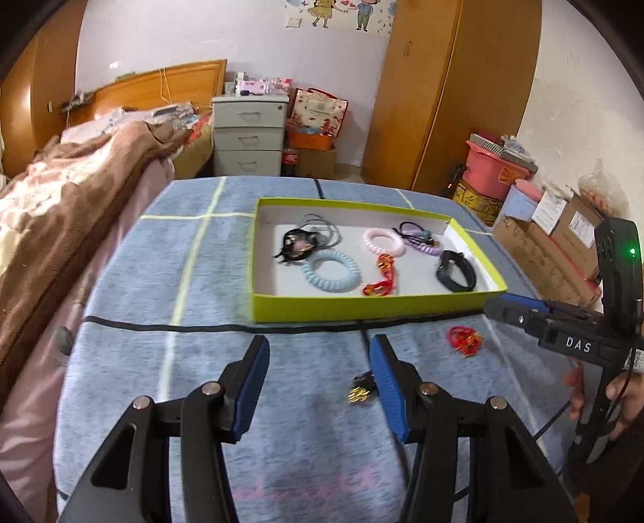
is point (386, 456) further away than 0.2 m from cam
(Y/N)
N
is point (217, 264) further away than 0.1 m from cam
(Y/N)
Y
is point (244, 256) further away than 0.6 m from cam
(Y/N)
N
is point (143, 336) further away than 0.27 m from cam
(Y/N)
N
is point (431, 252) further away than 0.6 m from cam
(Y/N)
N
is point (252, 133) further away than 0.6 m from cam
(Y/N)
Y
